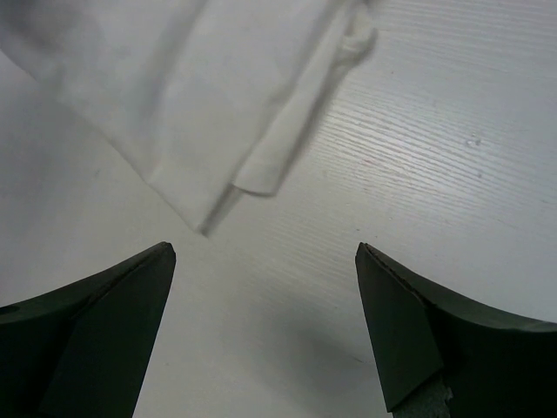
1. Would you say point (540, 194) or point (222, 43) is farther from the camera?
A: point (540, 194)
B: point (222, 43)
B
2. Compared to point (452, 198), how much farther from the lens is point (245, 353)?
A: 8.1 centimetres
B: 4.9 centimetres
B
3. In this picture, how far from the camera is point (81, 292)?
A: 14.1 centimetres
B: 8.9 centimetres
B
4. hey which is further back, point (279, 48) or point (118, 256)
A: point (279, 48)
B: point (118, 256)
B
